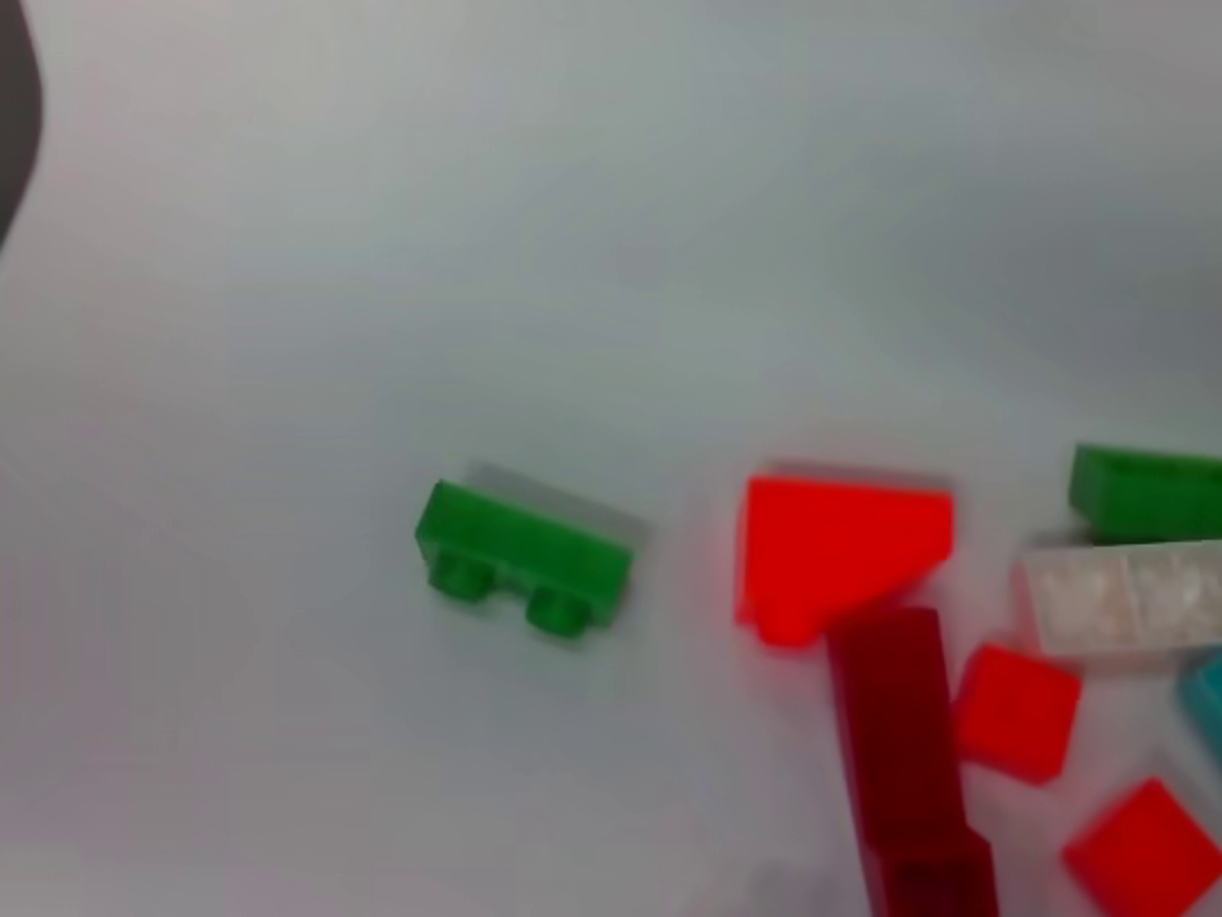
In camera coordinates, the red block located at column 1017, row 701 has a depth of 20.7 cm.
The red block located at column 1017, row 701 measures 1.7 cm across.
